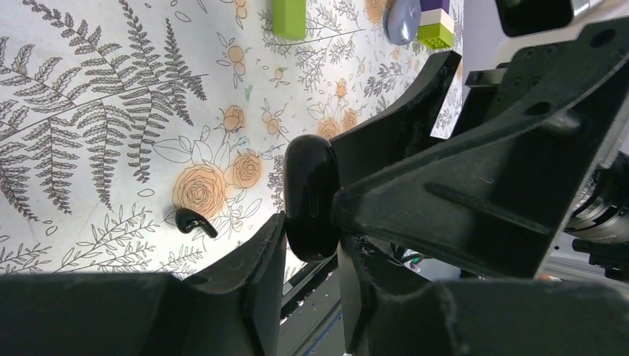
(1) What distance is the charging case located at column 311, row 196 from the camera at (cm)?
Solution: about 11.9 centimetres
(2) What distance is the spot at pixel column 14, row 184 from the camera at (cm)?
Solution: about 13.8 centimetres
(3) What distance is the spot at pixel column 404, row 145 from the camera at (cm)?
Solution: about 19.0 centimetres
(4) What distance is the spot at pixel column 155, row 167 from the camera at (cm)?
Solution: about 18.5 centimetres
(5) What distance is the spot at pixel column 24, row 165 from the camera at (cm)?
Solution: about 14.0 centimetres
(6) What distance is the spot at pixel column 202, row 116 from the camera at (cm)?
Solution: about 20.6 centimetres
